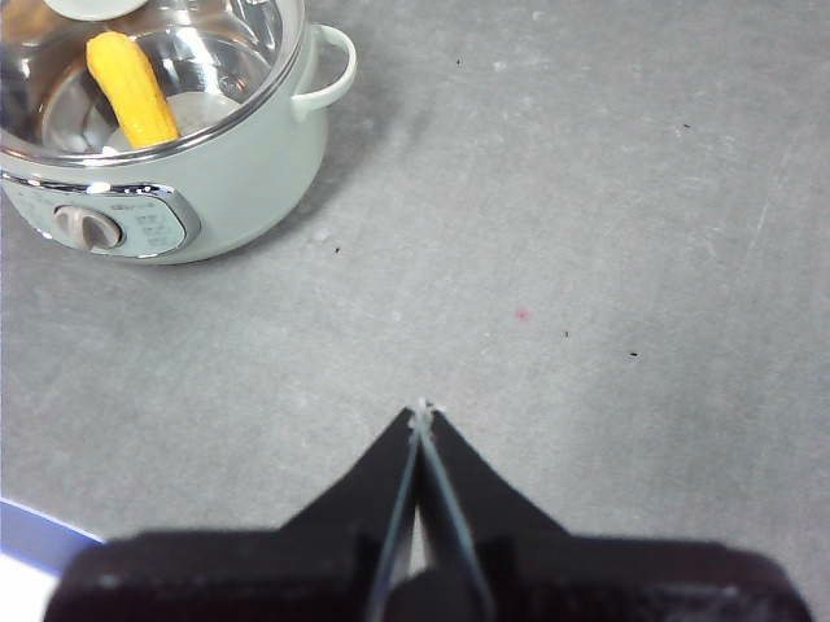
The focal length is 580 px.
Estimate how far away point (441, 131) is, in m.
0.534
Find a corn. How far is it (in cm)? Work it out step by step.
Position in the image: (131, 88)
Opposite edges: (108, 101), (156, 77)
Span in pixels = sqrt((156 - 108)^2 + (101 - 77)^2) = 54 px
Actual span: about 4.0 cm
Distance from the camera = focal length * actual span / span in pixels = 580 * 4.0 / 54 = 43.0 cm
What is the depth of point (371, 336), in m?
0.449
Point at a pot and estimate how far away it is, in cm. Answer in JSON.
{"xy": [196, 170], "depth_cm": 36.4}
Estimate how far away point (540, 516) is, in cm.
8.4
